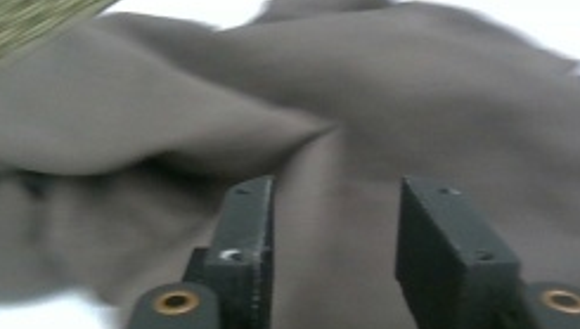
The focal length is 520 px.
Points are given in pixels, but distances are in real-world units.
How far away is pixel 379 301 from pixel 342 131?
0.069 meters

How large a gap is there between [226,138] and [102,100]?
0.045 metres

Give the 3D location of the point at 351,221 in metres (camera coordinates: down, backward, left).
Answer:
(0.020, -0.178, -0.021)

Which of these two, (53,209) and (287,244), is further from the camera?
(53,209)

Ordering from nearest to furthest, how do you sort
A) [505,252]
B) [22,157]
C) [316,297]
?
1. [505,252]
2. [316,297]
3. [22,157]

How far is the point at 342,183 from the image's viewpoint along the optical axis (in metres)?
0.190

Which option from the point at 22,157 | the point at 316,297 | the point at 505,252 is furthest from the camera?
the point at 22,157

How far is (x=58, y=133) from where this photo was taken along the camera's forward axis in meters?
0.178

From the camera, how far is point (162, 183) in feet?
0.659

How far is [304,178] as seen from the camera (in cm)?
18.3

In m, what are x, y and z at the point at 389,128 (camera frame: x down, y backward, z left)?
(-0.013, -0.194, -0.037)

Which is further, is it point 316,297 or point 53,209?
point 53,209

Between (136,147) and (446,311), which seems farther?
(136,147)

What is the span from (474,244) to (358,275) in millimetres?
89

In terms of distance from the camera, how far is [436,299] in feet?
0.271

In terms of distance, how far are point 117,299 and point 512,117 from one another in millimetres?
156

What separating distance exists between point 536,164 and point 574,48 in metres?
0.074

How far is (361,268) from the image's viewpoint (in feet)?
0.540

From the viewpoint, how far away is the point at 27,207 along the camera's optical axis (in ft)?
0.649

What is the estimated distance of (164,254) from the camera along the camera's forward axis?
0.187 m

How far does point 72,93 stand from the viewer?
0.595ft

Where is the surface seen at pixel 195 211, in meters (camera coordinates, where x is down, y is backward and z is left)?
(0.018, -0.197, 0.036)

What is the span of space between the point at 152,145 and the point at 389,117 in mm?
87
